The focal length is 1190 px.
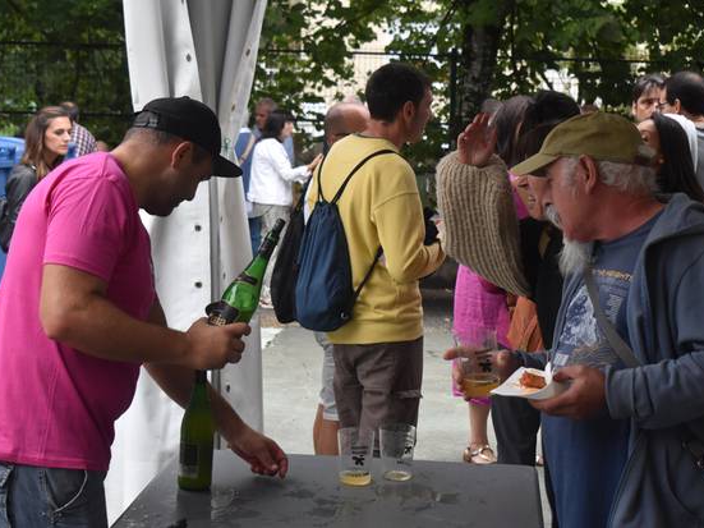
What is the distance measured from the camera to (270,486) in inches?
118

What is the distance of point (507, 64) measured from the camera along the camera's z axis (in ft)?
41.1

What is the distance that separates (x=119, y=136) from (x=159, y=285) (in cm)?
1001

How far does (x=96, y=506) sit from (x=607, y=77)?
34.9 feet

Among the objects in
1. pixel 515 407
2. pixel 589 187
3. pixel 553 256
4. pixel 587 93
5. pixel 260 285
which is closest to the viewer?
pixel 589 187

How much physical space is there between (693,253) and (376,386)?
8.04 feet

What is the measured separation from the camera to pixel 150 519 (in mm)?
2733

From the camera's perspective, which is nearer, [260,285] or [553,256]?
[260,285]

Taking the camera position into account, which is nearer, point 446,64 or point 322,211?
point 322,211

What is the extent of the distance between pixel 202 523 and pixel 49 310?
0.59m

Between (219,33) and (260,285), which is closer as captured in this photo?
(260,285)

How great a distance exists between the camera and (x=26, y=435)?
2.74m

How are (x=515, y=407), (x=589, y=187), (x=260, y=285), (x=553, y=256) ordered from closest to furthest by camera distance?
(x=589, y=187) < (x=260, y=285) < (x=553, y=256) < (x=515, y=407)

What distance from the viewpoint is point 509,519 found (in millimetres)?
2721

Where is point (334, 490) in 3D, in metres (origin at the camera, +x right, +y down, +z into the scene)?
(-0.04, 0.56, 2.95)

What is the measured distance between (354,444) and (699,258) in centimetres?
101

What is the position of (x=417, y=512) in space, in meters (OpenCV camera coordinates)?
(0.15, 0.58, 2.76)

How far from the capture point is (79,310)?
8.52 feet

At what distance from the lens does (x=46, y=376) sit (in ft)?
8.97

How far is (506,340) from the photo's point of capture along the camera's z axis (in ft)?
16.9

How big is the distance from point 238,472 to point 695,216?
1.35m

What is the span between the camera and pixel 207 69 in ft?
14.7

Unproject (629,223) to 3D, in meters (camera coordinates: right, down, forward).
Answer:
(0.64, -0.09, 2.73)
